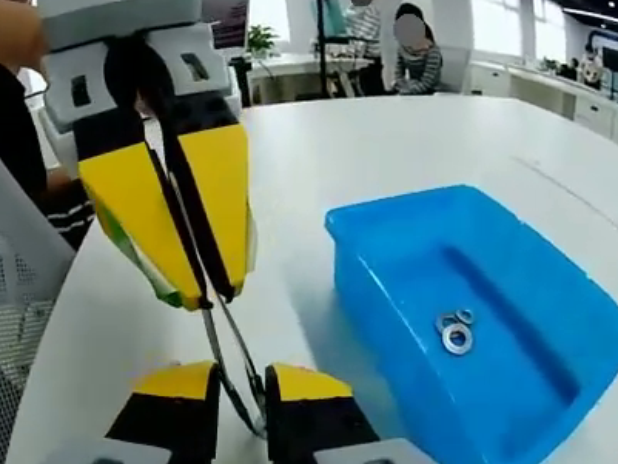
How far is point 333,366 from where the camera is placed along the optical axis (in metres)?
0.162

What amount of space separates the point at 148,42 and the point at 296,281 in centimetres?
16.9

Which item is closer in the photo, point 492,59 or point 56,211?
point 56,211

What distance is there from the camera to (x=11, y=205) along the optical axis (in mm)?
188

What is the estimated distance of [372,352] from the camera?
16.4 centimetres

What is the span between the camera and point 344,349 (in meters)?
0.171

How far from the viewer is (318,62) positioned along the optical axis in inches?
79.35

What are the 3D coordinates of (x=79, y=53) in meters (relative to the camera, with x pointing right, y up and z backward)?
(-0.095, 0.078, -0.098)

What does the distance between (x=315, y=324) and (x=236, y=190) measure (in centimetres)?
12.5

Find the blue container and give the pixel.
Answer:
(552, 367)

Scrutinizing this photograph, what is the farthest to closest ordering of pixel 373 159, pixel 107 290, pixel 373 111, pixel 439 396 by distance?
1. pixel 373 111
2. pixel 373 159
3. pixel 107 290
4. pixel 439 396

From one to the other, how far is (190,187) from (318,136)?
438mm

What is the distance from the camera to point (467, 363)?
15.4 centimetres

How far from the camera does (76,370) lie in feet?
0.465

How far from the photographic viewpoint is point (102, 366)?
0.487ft

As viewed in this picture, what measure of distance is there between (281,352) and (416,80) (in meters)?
2.307

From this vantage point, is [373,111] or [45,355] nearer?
[45,355]

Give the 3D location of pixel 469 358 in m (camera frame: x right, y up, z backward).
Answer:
(0.092, -0.069, -0.156)
